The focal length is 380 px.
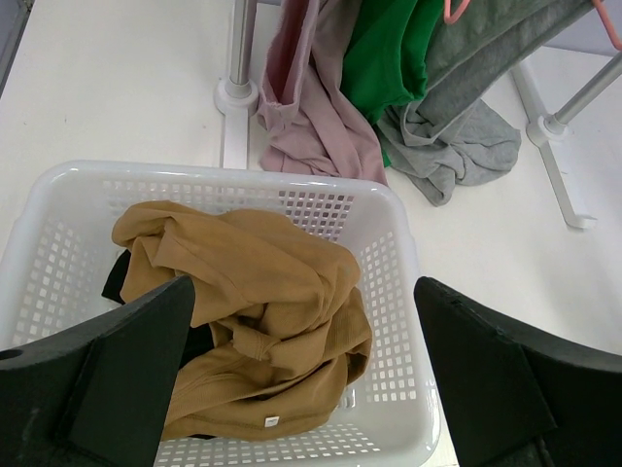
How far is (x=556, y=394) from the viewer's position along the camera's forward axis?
0.066 meters

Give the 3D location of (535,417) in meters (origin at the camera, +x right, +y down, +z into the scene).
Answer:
(0.043, 0.035, 0.072)

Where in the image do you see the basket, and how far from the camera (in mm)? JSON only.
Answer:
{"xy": [244, 173], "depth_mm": 370}

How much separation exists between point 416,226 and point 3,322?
1.466 ft

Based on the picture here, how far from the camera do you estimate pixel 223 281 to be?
285mm

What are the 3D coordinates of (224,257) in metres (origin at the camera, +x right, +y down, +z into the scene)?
(-0.071, 0.016, 0.306)

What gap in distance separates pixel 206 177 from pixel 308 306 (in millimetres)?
159

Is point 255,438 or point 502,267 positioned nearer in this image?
point 255,438

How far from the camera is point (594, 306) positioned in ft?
1.705

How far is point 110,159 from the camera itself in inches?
18.21

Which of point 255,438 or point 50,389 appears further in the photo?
point 255,438

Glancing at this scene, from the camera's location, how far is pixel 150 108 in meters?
0.504

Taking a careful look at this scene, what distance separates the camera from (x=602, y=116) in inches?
27.70

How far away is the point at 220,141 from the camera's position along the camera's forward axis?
506 millimetres

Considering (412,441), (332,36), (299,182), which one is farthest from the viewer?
(332,36)

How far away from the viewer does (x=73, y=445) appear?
2.89 inches

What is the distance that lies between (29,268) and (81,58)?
354 millimetres

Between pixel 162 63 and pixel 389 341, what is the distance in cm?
48.6
